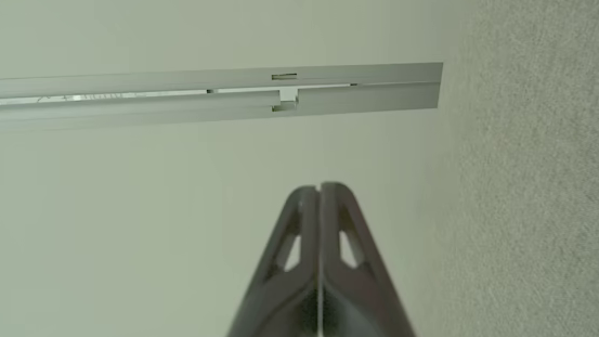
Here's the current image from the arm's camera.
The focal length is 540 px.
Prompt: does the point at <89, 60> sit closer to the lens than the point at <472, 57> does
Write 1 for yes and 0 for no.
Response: 0

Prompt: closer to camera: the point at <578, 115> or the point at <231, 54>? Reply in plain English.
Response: Between the point at <578, 115> and the point at <231, 54>, the one more in the foreground is the point at <578, 115>.

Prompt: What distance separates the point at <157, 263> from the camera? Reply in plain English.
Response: The camera's distance to the point at <157, 263> comes out to 93.2 cm.

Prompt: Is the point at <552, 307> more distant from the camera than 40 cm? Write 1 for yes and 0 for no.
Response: 0

